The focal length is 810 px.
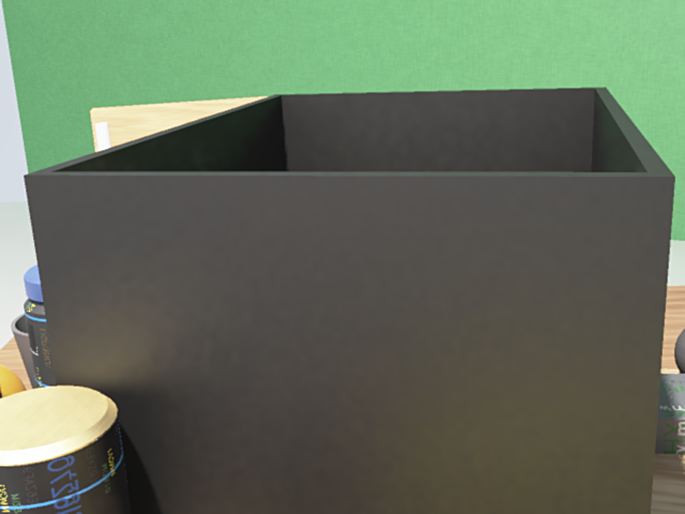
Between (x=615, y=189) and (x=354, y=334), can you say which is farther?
(x=354, y=334)

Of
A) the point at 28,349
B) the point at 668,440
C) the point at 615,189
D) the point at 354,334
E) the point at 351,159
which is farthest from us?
the point at 351,159

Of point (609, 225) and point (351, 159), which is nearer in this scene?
point (609, 225)

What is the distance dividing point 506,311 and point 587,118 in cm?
39.5

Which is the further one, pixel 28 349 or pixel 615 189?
pixel 28 349

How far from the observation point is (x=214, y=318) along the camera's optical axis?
15.61 inches

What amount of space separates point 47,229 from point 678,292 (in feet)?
2.170

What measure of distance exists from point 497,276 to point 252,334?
12.2 centimetres

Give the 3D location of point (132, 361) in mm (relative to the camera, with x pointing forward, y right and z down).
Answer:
(415, -108, 53)

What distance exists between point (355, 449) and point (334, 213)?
0.391 ft

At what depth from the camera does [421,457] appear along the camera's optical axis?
392 millimetres

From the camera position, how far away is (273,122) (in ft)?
2.423

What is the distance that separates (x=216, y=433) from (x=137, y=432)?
0.045 m

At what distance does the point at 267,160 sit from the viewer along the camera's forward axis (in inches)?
28.50

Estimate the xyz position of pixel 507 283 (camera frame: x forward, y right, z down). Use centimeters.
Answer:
(35.7, 7.3, 1.2)

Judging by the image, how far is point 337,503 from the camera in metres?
0.411

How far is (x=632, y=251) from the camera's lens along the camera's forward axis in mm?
341

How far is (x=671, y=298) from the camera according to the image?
0.826m

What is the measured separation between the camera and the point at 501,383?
371 millimetres

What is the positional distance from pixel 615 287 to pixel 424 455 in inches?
4.79

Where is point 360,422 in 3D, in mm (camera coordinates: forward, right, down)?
(394, 9, 80)

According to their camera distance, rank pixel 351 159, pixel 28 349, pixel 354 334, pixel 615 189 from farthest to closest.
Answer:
1. pixel 351 159
2. pixel 28 349
3. pixel 354 334
4. pixel 615 189

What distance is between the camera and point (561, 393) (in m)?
0.366
